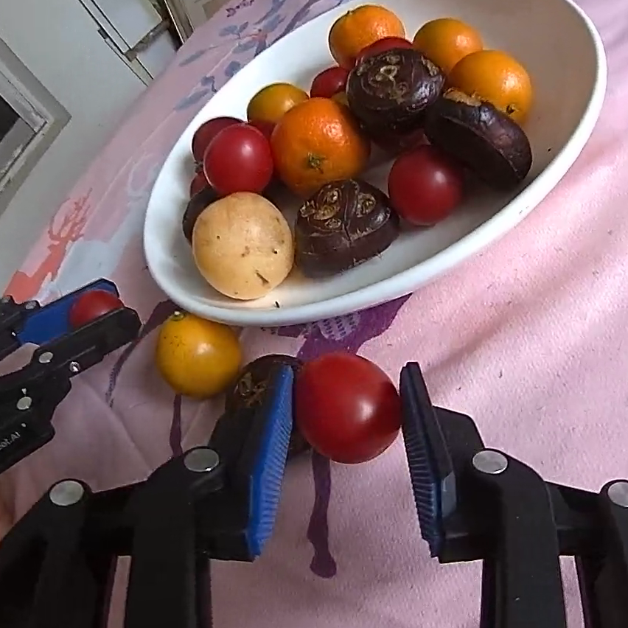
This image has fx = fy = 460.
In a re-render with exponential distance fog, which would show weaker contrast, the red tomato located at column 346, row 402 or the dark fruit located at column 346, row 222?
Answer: The dark fruit
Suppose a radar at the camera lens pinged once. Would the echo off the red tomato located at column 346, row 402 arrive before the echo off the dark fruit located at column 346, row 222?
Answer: Yes
